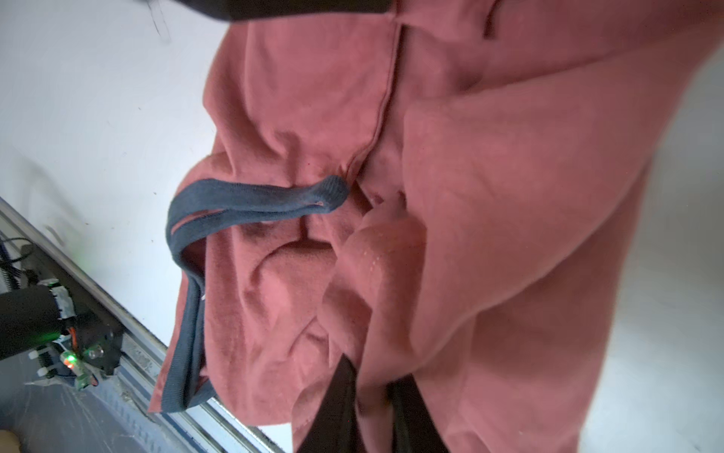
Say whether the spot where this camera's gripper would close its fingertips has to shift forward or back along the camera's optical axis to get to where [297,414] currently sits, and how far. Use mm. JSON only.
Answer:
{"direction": "back", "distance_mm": 30}

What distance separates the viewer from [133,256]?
259 millimetres

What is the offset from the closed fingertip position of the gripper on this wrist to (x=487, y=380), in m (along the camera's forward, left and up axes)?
(0.028, -0.058, -0.022)

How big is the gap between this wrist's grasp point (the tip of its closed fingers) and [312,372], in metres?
0.070

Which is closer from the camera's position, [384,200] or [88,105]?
[384,200]

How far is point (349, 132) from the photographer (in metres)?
0.136

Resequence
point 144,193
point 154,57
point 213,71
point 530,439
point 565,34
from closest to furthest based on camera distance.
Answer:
1. point 565,34
2. point 530,439
3. point 213,71
4. point 154,57
5. point 144,193

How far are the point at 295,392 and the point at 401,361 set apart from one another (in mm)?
119

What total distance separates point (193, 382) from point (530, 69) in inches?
12.03

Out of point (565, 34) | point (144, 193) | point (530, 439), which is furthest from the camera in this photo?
point (144, 193)

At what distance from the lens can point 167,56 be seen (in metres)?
0.206

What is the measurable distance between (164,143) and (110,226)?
12.7cm

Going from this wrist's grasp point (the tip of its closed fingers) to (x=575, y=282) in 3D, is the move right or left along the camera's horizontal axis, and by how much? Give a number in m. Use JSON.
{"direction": "right", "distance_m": 0.095}

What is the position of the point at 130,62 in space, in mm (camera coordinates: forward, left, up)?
(224, 213, 131)

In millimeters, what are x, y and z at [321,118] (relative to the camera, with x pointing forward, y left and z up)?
(139, 26, 53)

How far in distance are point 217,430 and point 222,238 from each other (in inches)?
7.39

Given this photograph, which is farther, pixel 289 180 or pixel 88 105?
pixel 88 105

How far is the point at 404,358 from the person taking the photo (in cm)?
7.3

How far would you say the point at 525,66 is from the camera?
109 mm

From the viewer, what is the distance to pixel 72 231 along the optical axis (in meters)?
0.299

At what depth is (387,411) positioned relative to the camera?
6.9 cm

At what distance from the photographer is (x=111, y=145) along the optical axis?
0.249 m

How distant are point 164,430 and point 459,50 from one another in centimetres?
40.7

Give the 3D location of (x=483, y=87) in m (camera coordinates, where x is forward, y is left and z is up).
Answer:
(0.114, -0.051, 0.056)

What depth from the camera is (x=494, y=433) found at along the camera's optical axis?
0.128 meters

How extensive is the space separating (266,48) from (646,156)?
18.5 centimetres

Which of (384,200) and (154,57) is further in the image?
(154,57)
